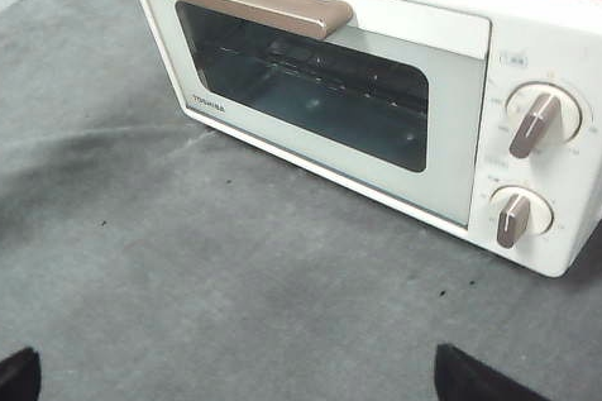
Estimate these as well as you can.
The approach depth from the fingertips to the oven seen at (390, 1) is about 8.9 inches.
The sideways correction needed to align the end effector with the oven seen at (390, 1) is 3.3 inches right.
